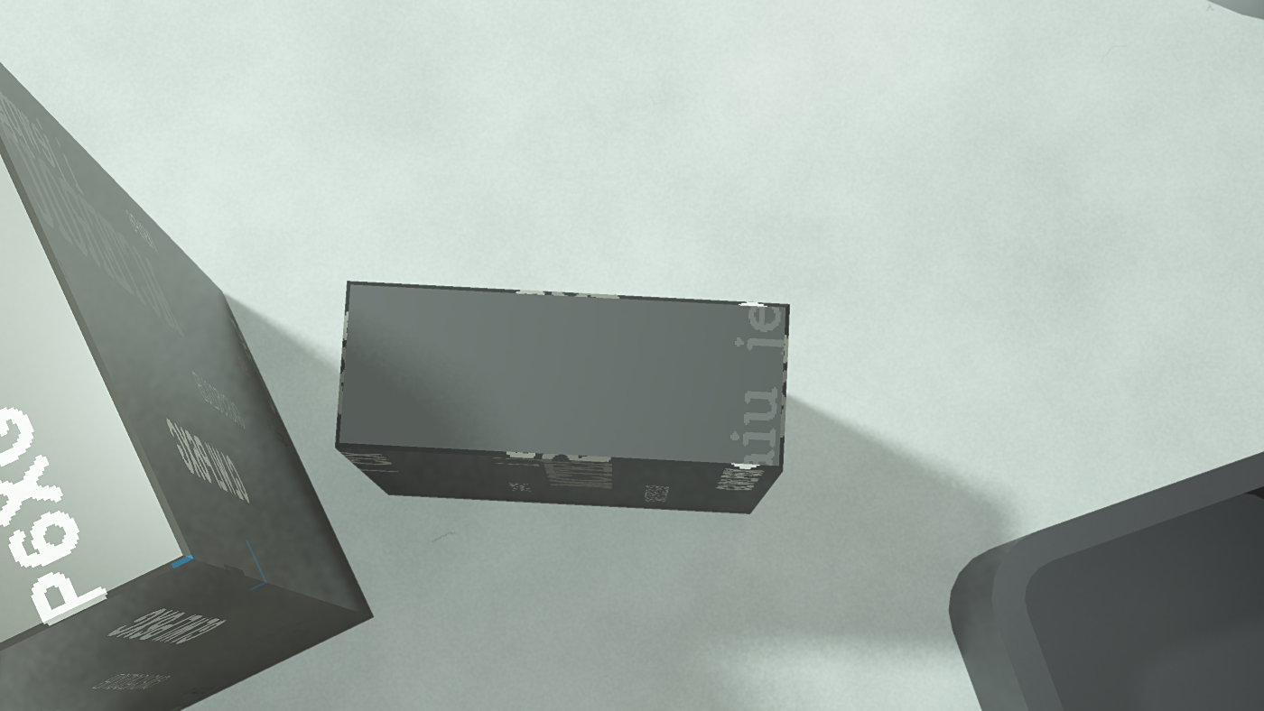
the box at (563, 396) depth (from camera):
38.0 cm
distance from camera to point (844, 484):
47.1 cm
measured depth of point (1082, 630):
46.4 cm
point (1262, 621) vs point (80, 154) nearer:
Point (80, 154)
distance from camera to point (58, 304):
26.8 cm
